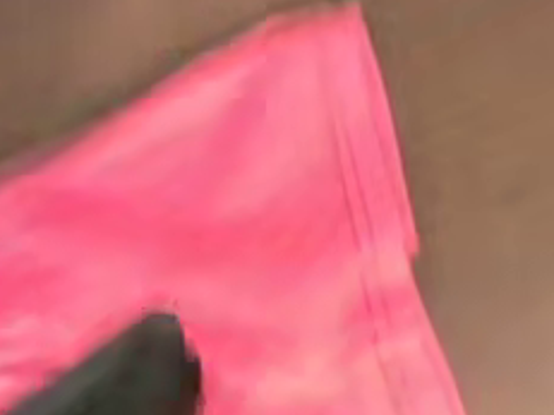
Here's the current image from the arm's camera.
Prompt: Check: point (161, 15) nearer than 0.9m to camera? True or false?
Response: True

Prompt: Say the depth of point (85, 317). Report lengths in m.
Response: Somewhere near 0.350m.

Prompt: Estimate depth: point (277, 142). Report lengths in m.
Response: It's 0.353m away.

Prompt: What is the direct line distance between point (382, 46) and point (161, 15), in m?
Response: Around 0.104m.

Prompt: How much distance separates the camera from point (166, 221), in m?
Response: The depth is 0.353m.

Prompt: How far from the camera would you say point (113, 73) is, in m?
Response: 0.376m from the camera.

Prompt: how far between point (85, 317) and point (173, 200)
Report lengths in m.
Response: It comes to 0.062m.

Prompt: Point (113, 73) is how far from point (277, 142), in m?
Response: 0.084m

